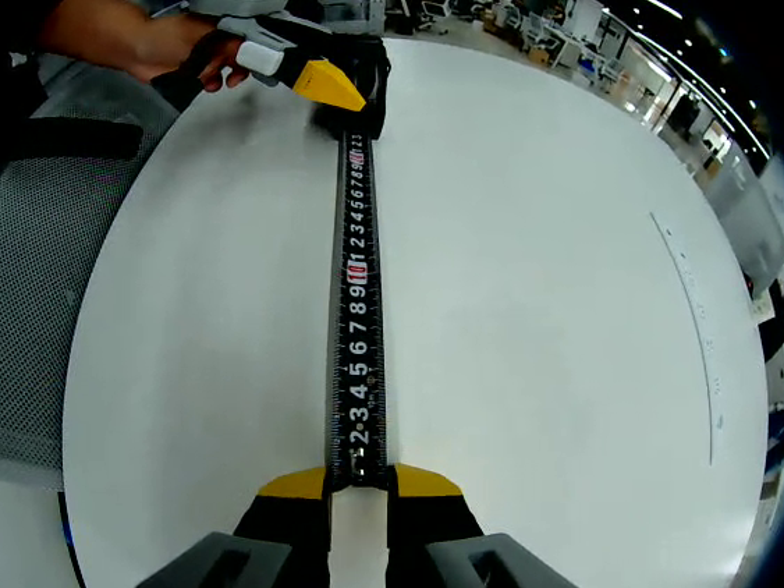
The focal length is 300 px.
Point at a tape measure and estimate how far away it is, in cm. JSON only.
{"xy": [358, 420], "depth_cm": 11.5}
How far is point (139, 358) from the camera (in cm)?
14.1
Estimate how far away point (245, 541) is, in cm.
5.3
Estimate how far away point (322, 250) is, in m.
0.17
